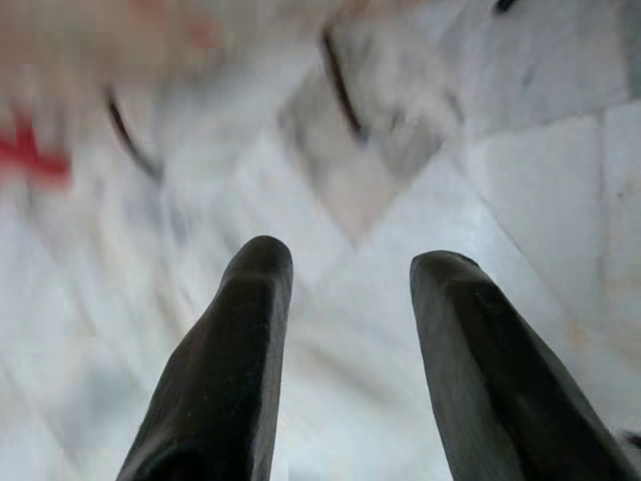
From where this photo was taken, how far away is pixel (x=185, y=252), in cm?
88 centimetres

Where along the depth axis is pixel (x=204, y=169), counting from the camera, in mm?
896 millimetres

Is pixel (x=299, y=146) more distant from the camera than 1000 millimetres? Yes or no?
No

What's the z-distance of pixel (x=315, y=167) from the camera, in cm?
80 centimetres

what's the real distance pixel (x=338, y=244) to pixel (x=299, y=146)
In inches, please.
9 inches

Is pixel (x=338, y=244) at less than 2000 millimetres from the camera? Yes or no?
Yes

